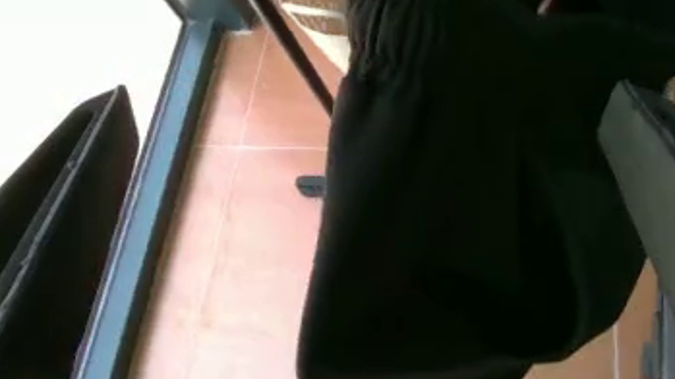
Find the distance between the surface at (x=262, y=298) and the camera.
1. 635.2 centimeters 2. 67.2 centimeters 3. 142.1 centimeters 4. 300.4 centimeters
3. 142.1 centimeters
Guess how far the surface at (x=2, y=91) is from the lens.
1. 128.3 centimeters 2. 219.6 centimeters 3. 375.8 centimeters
1. 128.3 centimeters
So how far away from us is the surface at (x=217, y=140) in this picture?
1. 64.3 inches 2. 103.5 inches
1. 64.3 inches
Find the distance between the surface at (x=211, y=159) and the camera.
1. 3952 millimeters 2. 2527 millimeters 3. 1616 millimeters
3. 1616 millimeters
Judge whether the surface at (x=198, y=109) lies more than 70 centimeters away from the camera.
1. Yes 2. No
1. Yes
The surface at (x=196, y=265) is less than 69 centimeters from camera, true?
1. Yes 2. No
2. No
